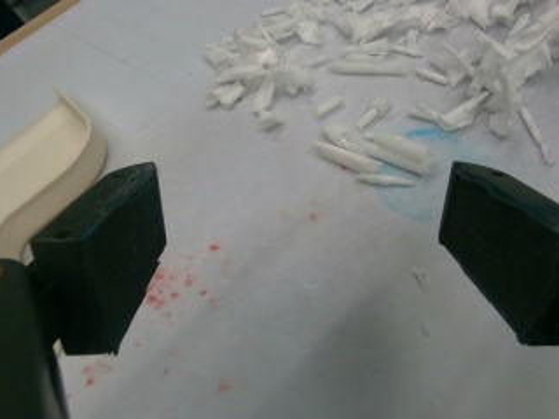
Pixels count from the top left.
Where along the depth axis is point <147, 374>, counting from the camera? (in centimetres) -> Roughly 14.4 cm from the viewpoint.
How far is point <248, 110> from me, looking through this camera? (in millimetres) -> It's 215 mm away.
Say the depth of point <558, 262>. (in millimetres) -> Close to 70 mm.
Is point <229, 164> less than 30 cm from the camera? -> Yes
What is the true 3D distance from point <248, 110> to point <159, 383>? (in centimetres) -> I'd say 14.4 cm.
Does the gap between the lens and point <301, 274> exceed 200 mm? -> No
